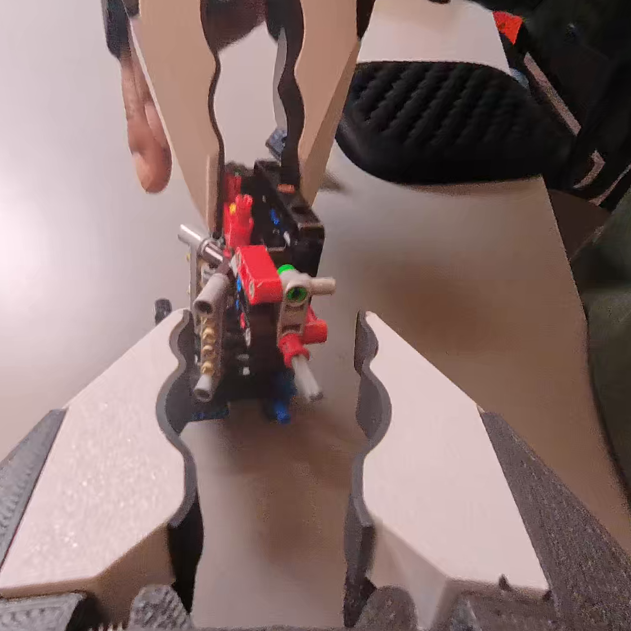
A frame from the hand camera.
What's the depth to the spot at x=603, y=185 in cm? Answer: 102.9
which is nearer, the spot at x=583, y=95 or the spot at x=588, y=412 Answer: spot at x=588, y=412
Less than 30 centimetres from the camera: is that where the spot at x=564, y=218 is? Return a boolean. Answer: False
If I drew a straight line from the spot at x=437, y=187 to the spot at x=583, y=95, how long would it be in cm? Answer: 79.8
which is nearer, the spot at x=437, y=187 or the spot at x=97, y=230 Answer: spot at x=97, y=230
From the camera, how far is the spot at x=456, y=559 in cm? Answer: 6.4
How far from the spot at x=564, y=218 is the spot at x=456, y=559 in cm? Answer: 47.2
